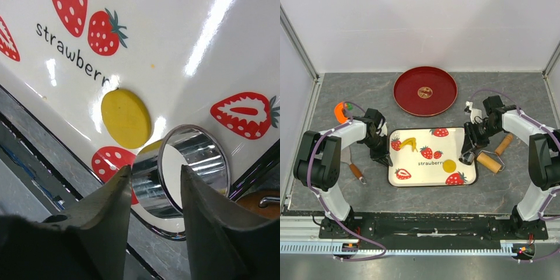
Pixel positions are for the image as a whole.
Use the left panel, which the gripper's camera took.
the small flat yellow disc at column 125, row 119 distance to camera: 21.4 cm
the spot at pixel column 33, row 144 distance to camera: 38.7 cm
the spot at pixel column 147, row 157 distance to camera: 16.1 cm
the spot at pixel column 79, row 193 distance to camera: 36.8 cm
the spot at pixel column 152, row 22 distance to camera: 16.5 cm
the spot at pixel column 189, row 196 distance to camera: 10.8 cm
the spot at pixel column 216, row 160 depth: 17.4 cm
